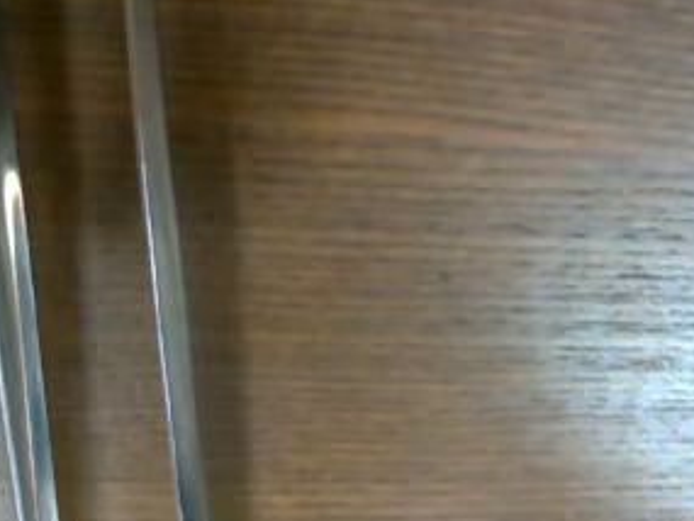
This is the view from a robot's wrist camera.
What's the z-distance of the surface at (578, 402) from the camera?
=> 150 mm
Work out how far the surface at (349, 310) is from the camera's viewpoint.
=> 133 mm
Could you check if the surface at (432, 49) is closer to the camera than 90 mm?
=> no
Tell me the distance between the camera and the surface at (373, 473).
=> 151 mm
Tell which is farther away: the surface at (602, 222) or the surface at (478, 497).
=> the surface at (478, 497)
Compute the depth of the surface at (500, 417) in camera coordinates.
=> 149 mm
